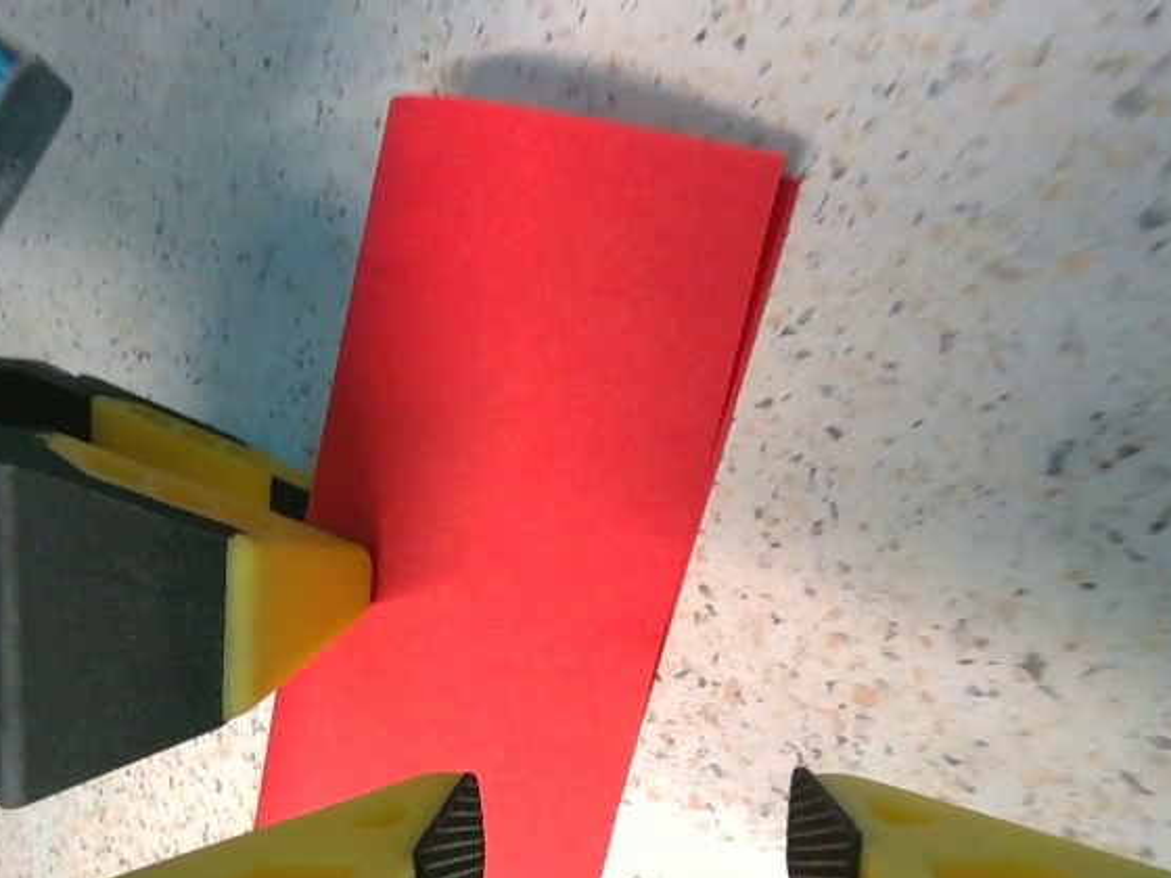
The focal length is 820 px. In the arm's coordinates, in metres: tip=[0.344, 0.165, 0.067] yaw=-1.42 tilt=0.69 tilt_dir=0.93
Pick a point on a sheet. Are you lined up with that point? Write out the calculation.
Sheet: at (548, 419)
Spot straight below the gripper: (805, 707)
Error right in the image: about -0.049 m
Error up in the image: about 0.053 m
Image right, in the arm's axes = (cos(yaw), sin(yaw)) = (cos(-1.42), sin(-1.42)) = (0.150, -0.989)
Image up, in the arm's axes = (-sin(yaw), cos(yaw)) = (0.989, 0.150)
Move = error right * image right + error up * image up = -0.049 * (0.150, -0.989) + 0.053 * (0.989, 0.150) = (0.045, 0.056) m
New position = tip + move = (0.344, 0.165) + (0.045, 0.056) = (0.389, 0.221) m
Length of the move = sqrt(0.045^2 + 0.056^2) = 0.072 m
Lined up (within 0.02 m)? 0.072 >= 0.02, so no
